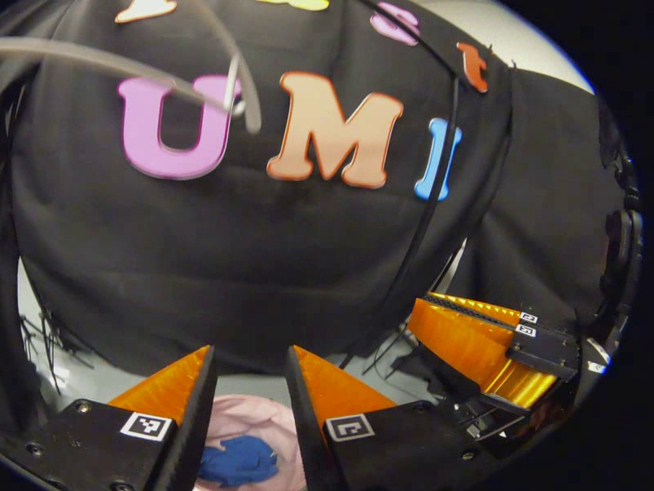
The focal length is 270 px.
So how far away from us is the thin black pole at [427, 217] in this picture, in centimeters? The thin black pole at [427, 217] appears at a camera distance of 42.9 cm.
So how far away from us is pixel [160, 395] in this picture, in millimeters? In camera coordinates, pixel [160, 395] has a depth of 80 mm.
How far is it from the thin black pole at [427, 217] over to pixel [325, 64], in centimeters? The distance of the thin black pole at [427, 217] from pixel [325, 64] is about 46.2 cm.
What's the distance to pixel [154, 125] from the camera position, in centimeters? The z-distance from the camera to pixel [154, 125] is 43.2 cm.
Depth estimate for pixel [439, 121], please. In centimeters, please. The z-distance from the camera to pixel [439, 121] is 66.3 cm.
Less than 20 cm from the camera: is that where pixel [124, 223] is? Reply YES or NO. NO.
